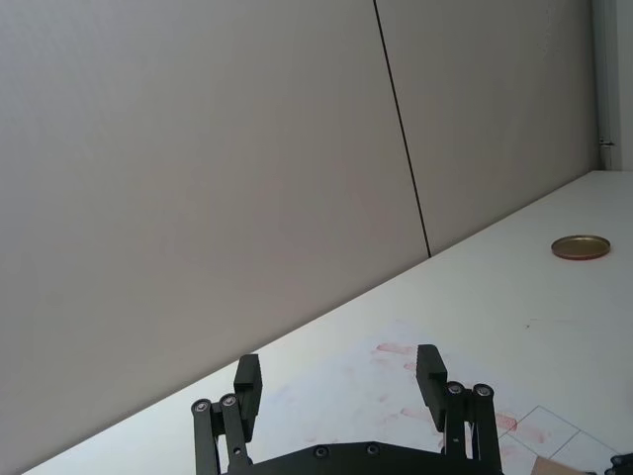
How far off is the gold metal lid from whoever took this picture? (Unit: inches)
20 inches
